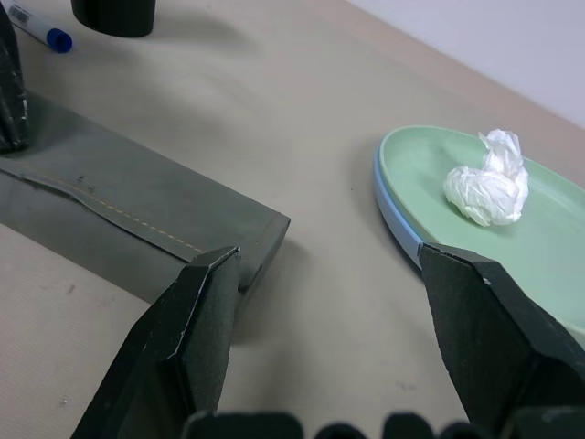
How far is the surface at (391, 292) from the light blue plate at (393, 206) (millimeters)? Return JSON.
Answer:
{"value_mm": 42}
Verify: the light blue plate at (393, 206) has smaller depth from the camera than the cup at (113, 14). Return JSON.
Answer:
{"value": true}
From this vantage point, how far off is the crumpled white paper ball at (489, 182) (millimeters)? Return JSON.
Answer:
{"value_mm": 204}
At what distance from the camera does the surface at (178, 37) appear (millimeters)? Return JSON.
Answer:
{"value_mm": 296}
